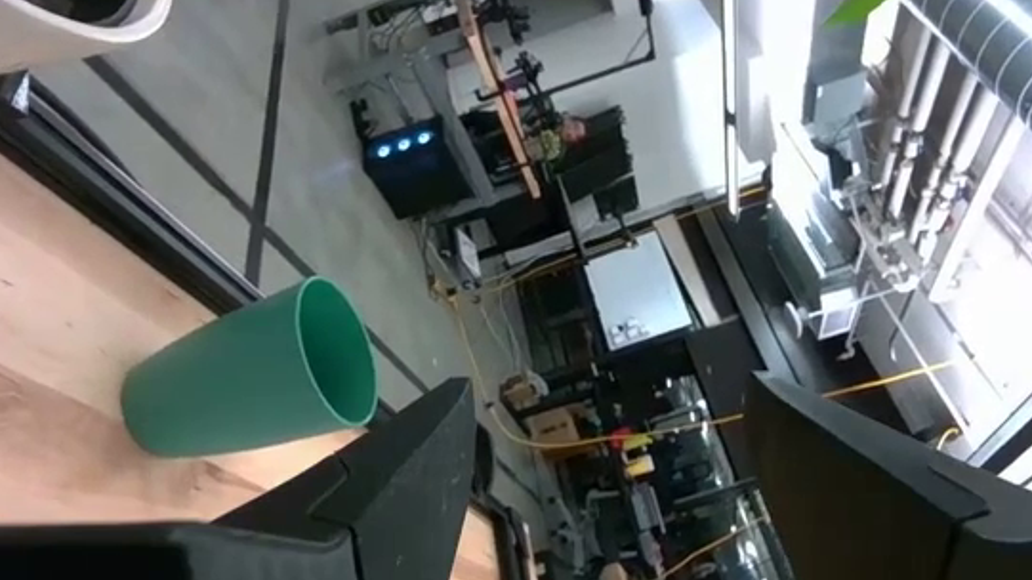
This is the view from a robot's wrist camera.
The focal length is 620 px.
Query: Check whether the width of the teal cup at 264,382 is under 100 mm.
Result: yes
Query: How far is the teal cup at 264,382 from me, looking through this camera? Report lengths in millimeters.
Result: about 281 mm
